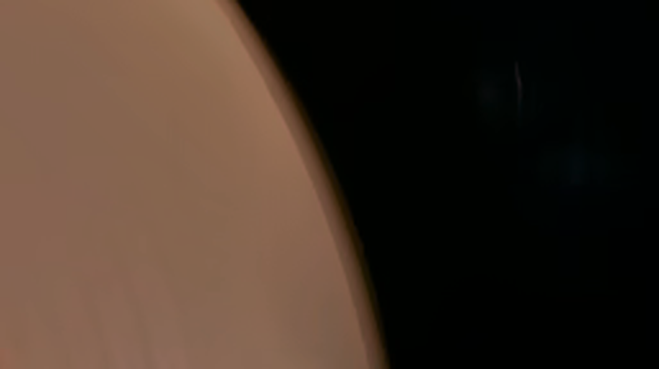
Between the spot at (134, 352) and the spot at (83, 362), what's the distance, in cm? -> approximately 1.0 cm
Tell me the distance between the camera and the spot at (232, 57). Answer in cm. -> approximately 11.0 cm
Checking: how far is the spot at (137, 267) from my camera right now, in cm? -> approximately 12.0 cm
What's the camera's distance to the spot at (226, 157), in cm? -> approximately 11.1 cm
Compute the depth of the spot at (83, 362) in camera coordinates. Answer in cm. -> approximately 12.6 cm
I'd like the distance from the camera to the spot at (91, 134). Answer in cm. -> approximately 12.0 cm
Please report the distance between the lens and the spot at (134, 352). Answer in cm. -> approximately 12.1 cm
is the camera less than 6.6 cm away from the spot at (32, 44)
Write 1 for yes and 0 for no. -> 0
